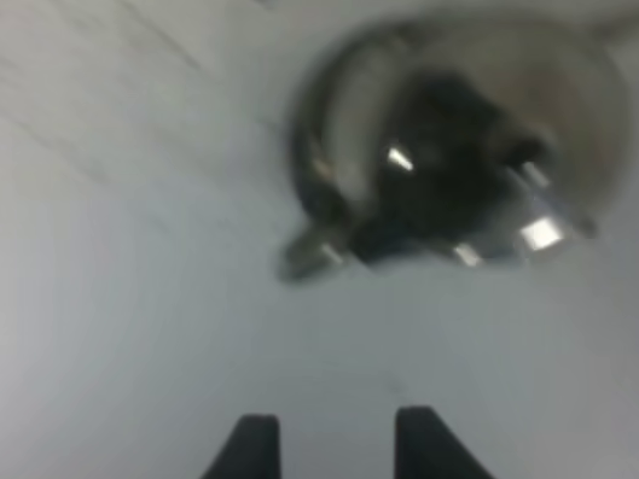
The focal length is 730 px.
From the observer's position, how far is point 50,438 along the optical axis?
28.4cm

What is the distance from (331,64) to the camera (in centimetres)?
28.0

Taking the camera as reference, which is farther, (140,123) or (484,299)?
(484,299)

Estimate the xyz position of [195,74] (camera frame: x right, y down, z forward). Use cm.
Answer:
(-4.6, -6.1, 27.2)

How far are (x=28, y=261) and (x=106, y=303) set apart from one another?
3.2cm

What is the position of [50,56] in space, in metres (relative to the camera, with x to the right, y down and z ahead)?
(-0.095, -0.065, 0.263)

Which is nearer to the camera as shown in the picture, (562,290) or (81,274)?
(81,274)

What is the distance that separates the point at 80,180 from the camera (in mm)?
271

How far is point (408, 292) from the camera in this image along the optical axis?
302 millimetres

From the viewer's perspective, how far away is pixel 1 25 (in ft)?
0.851

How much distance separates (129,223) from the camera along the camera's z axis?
276mm

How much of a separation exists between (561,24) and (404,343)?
0.141m

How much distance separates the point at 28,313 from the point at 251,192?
9.5cm

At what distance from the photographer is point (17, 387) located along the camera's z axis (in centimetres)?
27.9

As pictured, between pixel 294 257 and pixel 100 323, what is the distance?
0.258 feet

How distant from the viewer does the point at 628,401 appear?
13.00 inches

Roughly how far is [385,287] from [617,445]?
133mm

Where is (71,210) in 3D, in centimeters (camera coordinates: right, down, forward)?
(-9.2, -1.1, 27.2)

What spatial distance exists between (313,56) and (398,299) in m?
0.103

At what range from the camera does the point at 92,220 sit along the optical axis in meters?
0.274
